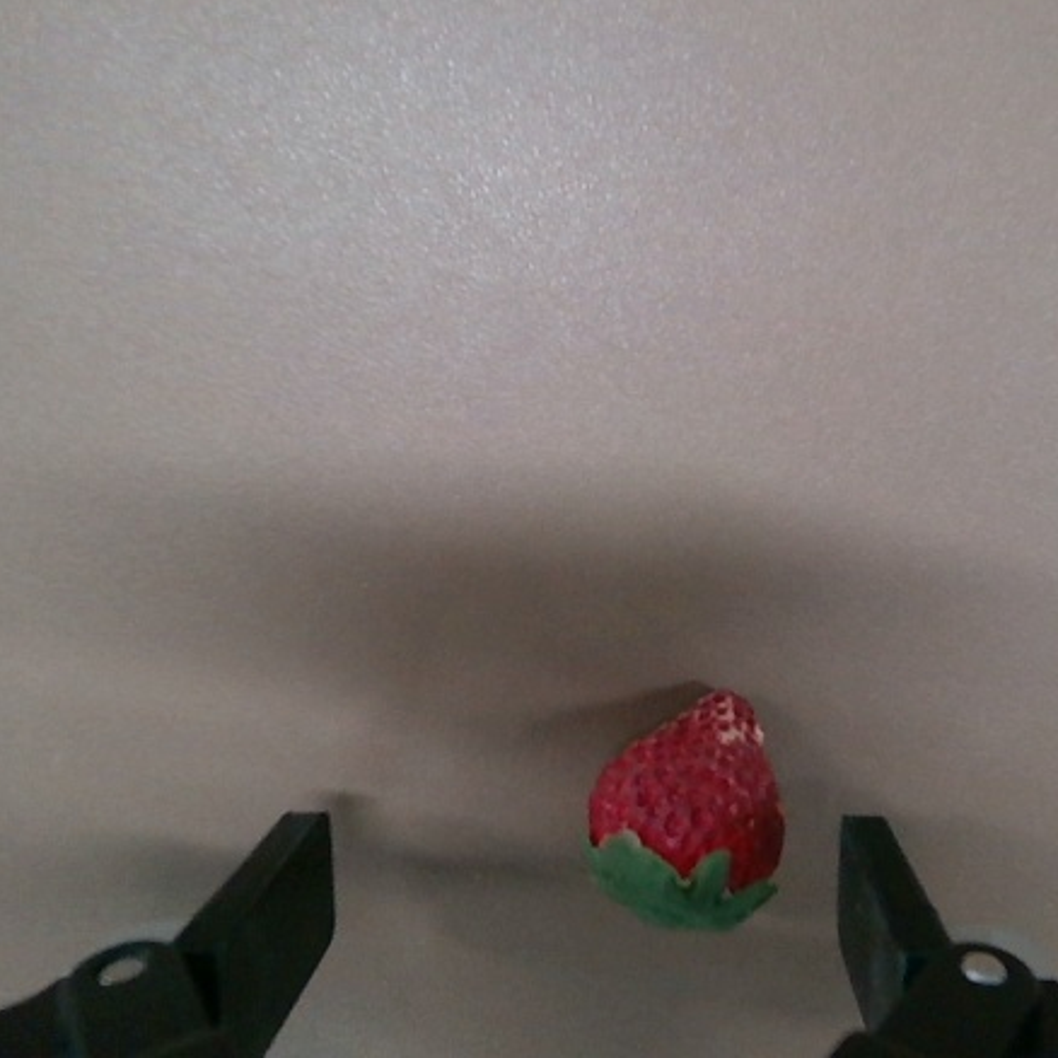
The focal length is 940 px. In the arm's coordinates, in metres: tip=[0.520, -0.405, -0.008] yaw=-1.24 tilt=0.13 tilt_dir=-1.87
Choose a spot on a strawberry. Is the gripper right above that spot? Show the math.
Strawberry: pixel (682, 851)
Where the gripper would land: (586, 842)
Offset right in the picture ≈ 0.014 m
Offset up in the picture ≈ 0.012 m
Picture right, in the arm's axes = (cos(yaw), sin(yaw)) = (cos(-1.24), sin(-1.24)) = (0.325, -0.946)
Picture up, in the arm's axes = (-sin(yaw), cos(yaw)) = (0.946, 0.325)
Move = offset right * picture right + offset up * picture up = 0.014 * (0.325, -0.946) + 0.012 * (0.946, 0.325) = (0.016, -0.009) m
New position = tip + move = (0.520, -0.405) + (0.016, -0.009) = (0.536, -0.414) m
Length of the move = sqrt(0.016^2 + (-0.009)^2) = 0.018 m
Lined up (within 0.02 m)? 0.018 < 0.02, so yes
